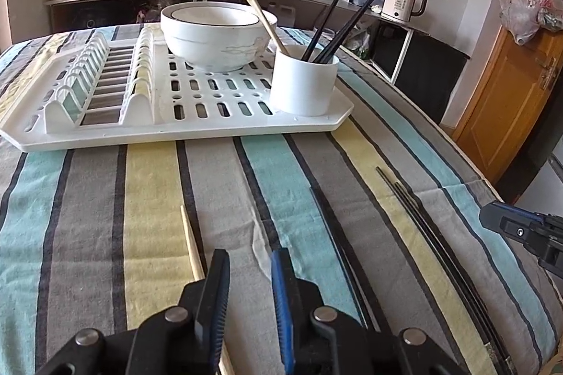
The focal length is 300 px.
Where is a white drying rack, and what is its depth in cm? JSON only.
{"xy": [102, 93], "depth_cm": 30.0}
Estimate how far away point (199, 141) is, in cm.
26.4
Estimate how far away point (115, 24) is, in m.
1.177
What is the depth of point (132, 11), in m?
1.167
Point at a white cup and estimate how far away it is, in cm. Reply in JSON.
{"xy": [302, 86], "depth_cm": 28.1}
